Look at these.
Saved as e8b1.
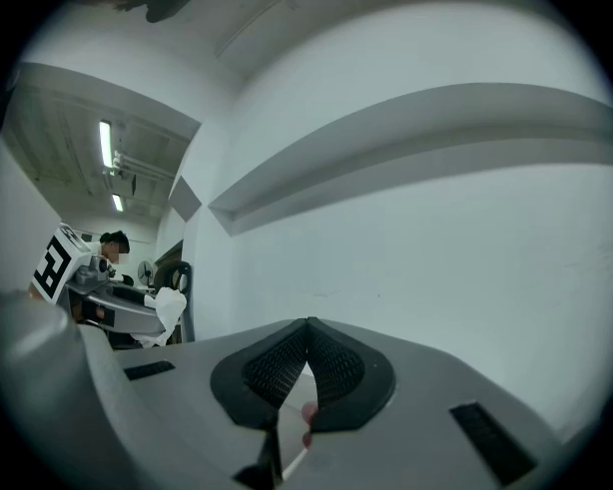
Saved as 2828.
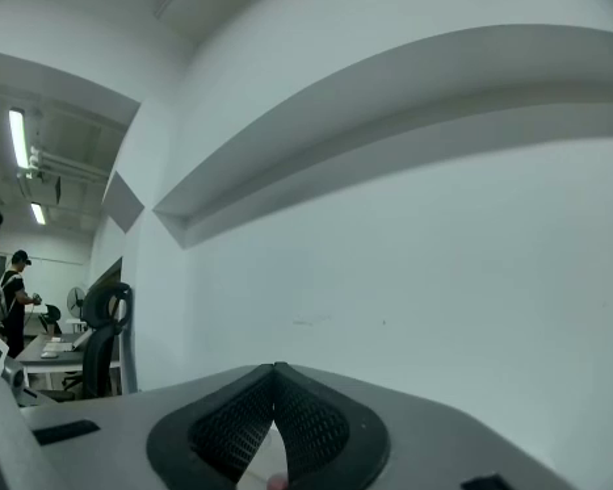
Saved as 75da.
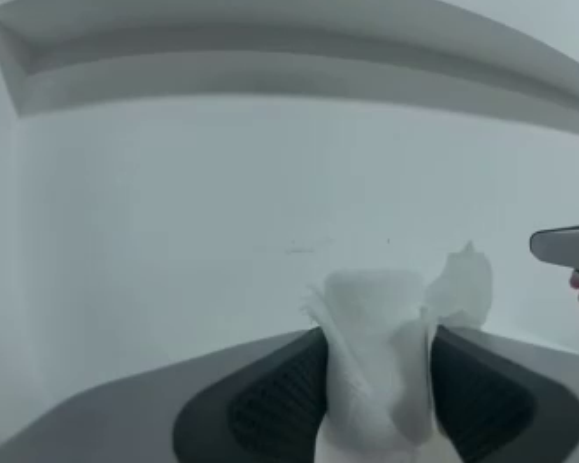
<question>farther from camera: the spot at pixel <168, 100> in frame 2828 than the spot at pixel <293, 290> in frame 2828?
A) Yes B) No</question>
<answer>A</answer>
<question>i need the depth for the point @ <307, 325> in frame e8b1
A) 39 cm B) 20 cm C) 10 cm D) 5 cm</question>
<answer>C</answer>
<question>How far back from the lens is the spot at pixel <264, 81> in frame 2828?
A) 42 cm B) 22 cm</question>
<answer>A</answer>
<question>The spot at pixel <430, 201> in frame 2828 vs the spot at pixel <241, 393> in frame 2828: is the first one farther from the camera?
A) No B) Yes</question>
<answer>B</answer>
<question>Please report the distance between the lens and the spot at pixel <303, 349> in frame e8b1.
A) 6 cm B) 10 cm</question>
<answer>B</answer>
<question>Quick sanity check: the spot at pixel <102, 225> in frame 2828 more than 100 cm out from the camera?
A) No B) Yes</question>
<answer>B</answer>
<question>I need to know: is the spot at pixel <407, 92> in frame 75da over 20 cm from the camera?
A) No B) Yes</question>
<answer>B</answer>
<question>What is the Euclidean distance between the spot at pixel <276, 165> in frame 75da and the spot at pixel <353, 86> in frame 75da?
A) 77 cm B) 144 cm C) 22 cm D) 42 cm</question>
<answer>C</answer>
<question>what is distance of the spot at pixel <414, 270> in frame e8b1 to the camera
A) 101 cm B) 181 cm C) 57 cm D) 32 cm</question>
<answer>D</answer>
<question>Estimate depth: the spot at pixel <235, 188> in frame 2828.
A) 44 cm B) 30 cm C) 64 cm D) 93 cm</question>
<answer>C</answer>
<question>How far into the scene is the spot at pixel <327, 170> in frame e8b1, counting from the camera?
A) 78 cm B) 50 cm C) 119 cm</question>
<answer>B</answer>
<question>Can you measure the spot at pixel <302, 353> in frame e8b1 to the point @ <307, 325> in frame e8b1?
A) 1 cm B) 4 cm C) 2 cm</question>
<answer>C</answer>
